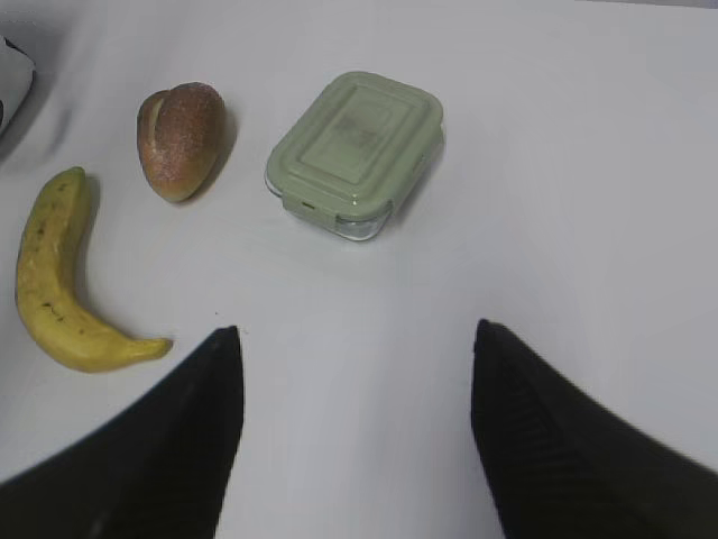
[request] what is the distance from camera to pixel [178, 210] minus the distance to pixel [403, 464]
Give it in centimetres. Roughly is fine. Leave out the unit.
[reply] 11
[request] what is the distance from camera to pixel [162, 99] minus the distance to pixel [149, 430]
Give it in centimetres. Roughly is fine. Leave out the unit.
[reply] 37
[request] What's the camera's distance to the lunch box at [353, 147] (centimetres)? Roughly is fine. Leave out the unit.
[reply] 41
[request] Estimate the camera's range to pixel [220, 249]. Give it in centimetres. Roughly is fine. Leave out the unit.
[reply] 44
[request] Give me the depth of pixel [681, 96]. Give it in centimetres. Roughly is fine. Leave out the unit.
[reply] 51
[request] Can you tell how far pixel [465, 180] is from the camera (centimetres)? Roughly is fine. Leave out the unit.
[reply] 46
